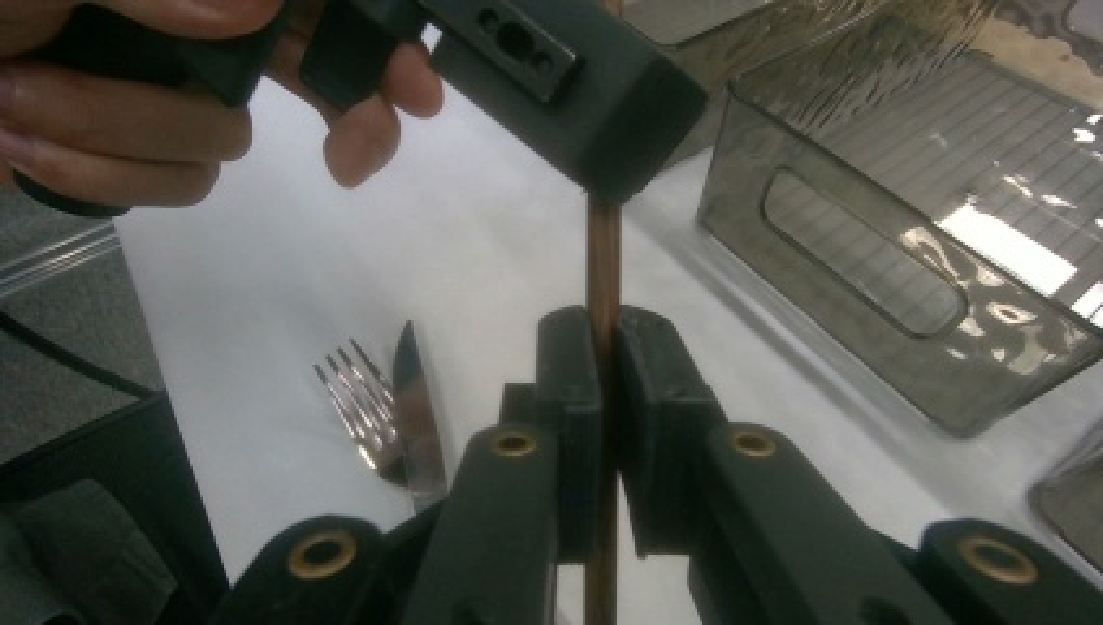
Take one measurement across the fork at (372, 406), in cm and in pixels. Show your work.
Physical size ≈ 2.0 cm
Edge pixels: (345, 421), (391, 397)
Size in pixels = √((391 - 345)² + (421 - 397)²) = 52 px
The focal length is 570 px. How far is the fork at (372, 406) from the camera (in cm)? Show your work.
Distance = focal length × physical size / size in pixels = 570 × 2.0 / 52 = 21.9 cm
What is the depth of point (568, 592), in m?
0.189
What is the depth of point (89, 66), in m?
0.124
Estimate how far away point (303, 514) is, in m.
0.204
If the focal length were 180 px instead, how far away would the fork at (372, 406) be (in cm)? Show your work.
Distance = focal length × physical size / size in pixels = 180 × 2.0 / 52 = 6.9 cm
